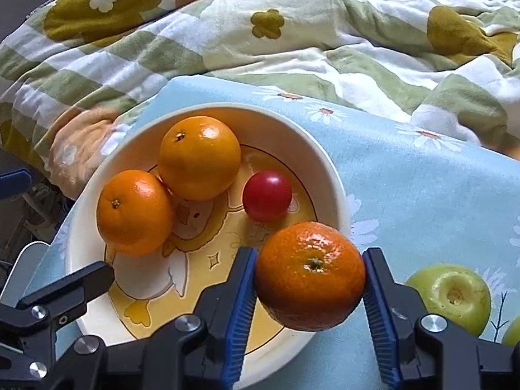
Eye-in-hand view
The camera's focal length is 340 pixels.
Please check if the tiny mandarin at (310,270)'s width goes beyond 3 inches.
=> No.
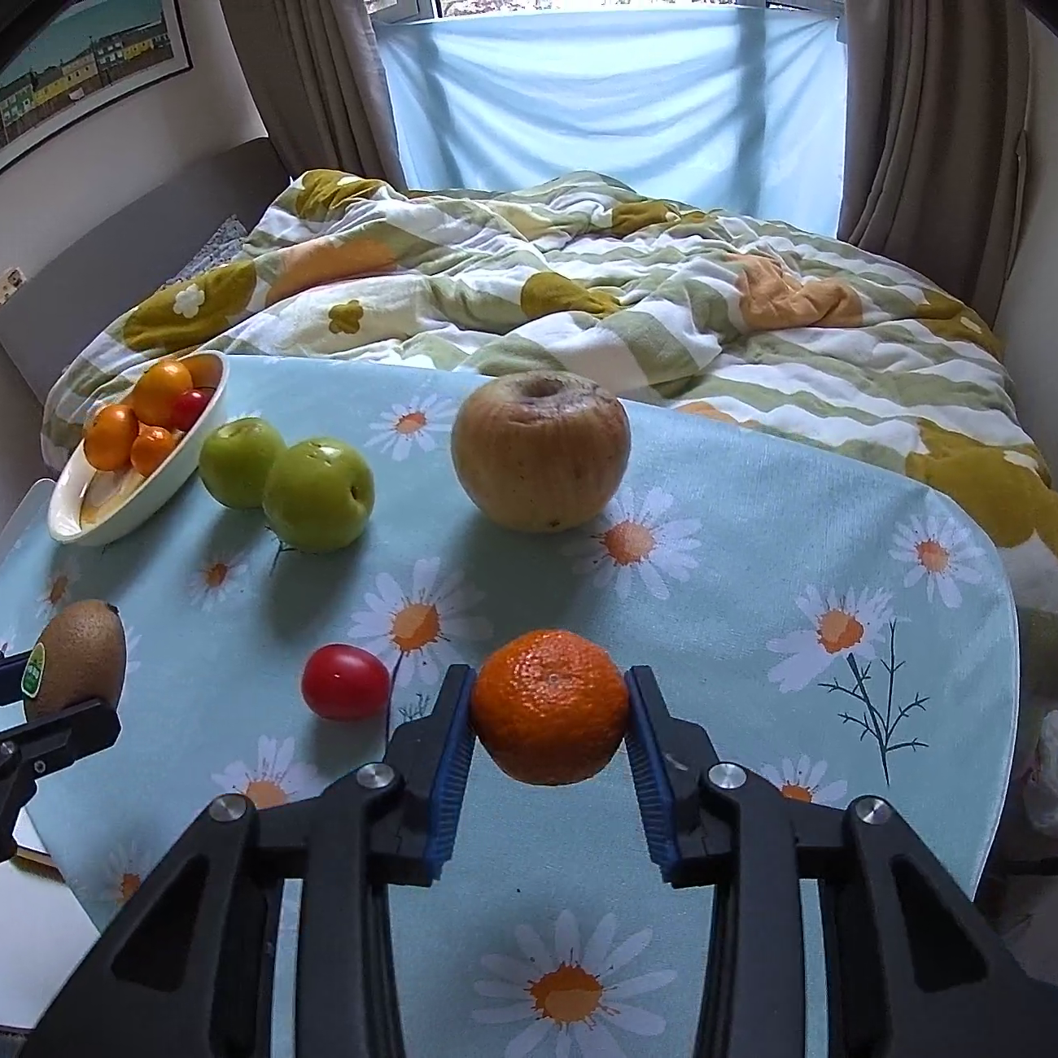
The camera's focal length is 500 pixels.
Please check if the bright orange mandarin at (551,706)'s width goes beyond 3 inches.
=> No.
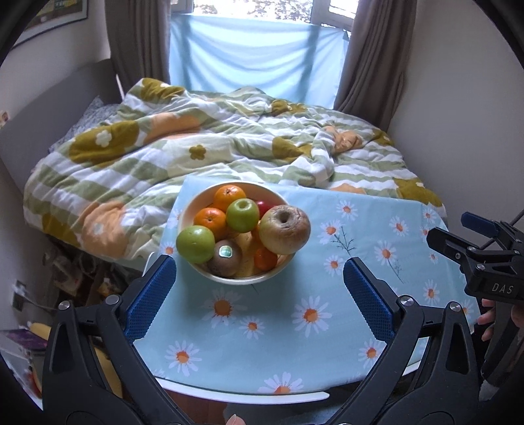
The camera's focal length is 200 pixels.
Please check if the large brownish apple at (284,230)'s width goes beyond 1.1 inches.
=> Yes.
